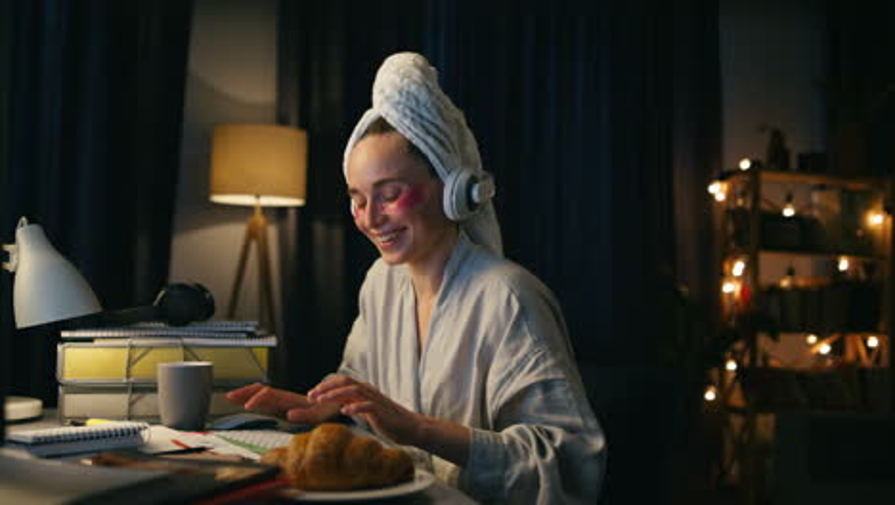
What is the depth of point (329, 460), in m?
0.77
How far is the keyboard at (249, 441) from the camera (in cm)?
112.3
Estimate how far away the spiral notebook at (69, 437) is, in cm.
96.9
